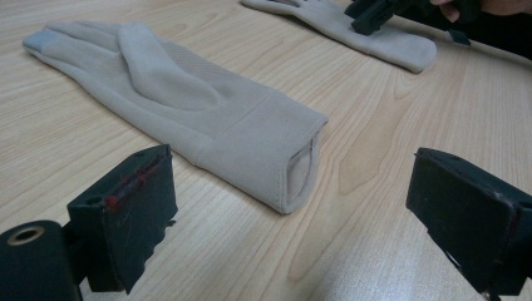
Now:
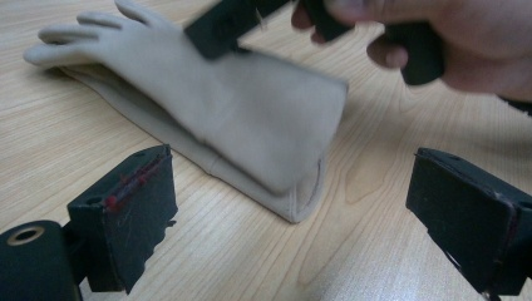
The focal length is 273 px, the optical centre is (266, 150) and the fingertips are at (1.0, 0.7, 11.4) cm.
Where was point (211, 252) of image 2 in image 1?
[196, 248]
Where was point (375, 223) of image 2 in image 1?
[370, 214]
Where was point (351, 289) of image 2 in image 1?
[345, 283]
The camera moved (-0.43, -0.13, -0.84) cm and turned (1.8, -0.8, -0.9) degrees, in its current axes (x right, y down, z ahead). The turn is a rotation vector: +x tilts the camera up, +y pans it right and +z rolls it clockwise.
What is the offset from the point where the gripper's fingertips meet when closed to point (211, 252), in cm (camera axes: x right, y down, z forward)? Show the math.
Same point in image 1: (196, 248)
Lens distortion: small
Corrected for the turn = (196, 248) rotated by (-1.8, 0.8, 0.9) degrees = (198, 256)
Disparity in x = 198 - 211 = -13 px
Pixels from centre = 198 - 266 = -68 px
Depth = (focal length * move right - pixels from centre * move ahead) / disparity = (273 * (-0.43) - (-68) * (-0.84)) / (-13) = (-117.39 - 57.12) / (-13) = -174.51 / (-13) = 13.4 cm
Right of the camera = (x - centre x) * depth / focal length = (211 - 266) * 13.4 / 273 = -2.7 cm
Down from the camera = (y - centre y) * depth / focal length = (252 - 150) * 13.4 / 273 = 5.0 cm
From the fingertips = (right, down, depth) - fingertips = (-2.7, 5.0, 13.4) - (1.0, 0.7, 11.4) = (-3.7, 4.3, 2.0) cm
Is that point where the fingertips would close? no
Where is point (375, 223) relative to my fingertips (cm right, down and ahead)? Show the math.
Same point in image 1: (370, 214)
Lens distortion: small
Corrected for the turn = (370, 214) rotated by (-1.8, 0.8, 0.9) degrees = (374, 225)
Disparity in y = 225 - 223 = 2 px, too small to triangulate
Depth by eye ≈ 15.3 cm
Right of the camera = (x - centre x) * depth / focal length = (375 - 266) * 15.3 / 273 = 6.1 cm
Down from the camera = (y - centre y) * depth / focal length = (223 - 150) * 15.3 / 273 = 4.1 cm
From the fingertips = (right, down, depth) - fingertips = (6.1, 4.1, 15.3) - (1.0, 0.7, 11.4) = (5.1, 3.4, 3.9) cm
Is that point where the fingertips would close? no
